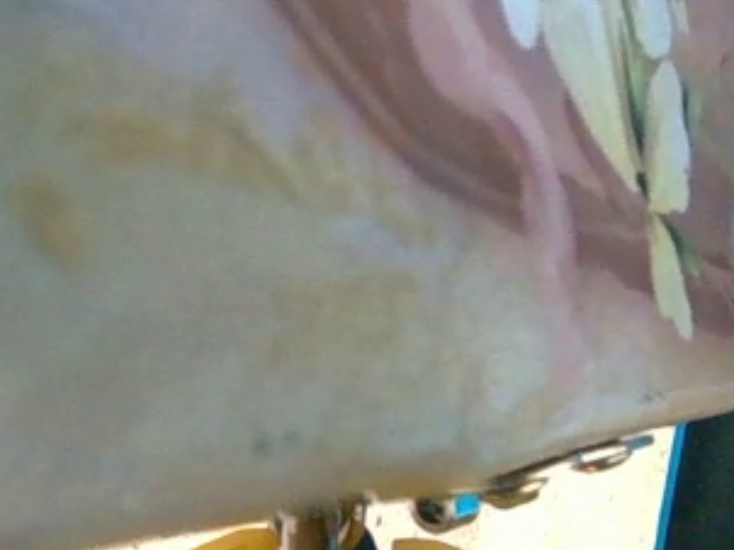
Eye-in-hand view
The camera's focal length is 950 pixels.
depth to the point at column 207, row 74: 5.3 centimetres
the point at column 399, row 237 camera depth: 6.3 centimetres
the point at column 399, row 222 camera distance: 6.3 centimetres
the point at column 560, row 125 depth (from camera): 8.0 centimetres
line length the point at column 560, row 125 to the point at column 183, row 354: 4.3 centimetres
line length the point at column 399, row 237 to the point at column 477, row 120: 1.3 centimetres
